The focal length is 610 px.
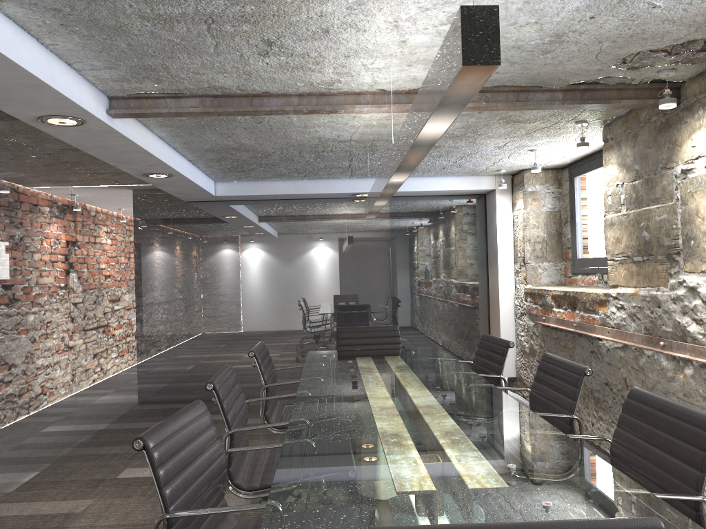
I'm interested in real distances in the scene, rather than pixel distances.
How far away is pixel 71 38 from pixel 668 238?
2.94 metres

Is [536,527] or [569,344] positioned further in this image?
[569,344]

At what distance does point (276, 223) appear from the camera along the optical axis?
20.4 feet

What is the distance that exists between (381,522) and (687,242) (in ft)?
8.05

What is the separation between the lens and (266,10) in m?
2.08

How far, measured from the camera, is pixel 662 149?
10.7 feet

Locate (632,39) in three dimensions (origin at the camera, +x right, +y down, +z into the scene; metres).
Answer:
(1.12, -0.90, 2.45)

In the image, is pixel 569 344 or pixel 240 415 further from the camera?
pixel 569 344

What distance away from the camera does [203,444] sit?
6.26ft

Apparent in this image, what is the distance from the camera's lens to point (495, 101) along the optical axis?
10.2ft

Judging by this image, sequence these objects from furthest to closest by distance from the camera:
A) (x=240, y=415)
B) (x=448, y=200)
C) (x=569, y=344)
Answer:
(x=448, y=200), (x=569, y=344), (x=240, y=415)

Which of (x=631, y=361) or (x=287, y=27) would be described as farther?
(x=631, y=361)

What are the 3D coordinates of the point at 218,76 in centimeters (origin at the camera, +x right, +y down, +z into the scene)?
(-60, -85, 275)

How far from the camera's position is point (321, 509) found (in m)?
1.40

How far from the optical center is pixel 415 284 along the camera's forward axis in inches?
246

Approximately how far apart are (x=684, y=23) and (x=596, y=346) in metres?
2.37

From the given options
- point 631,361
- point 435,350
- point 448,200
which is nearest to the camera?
point 631,361

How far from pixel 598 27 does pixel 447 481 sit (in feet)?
5.84

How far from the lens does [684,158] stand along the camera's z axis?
10.00 ft

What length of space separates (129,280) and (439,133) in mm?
4958

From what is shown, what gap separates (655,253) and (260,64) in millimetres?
2316

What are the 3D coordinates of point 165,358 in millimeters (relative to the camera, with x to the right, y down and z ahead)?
(-1895, 949, 6166)

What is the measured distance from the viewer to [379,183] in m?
3.00
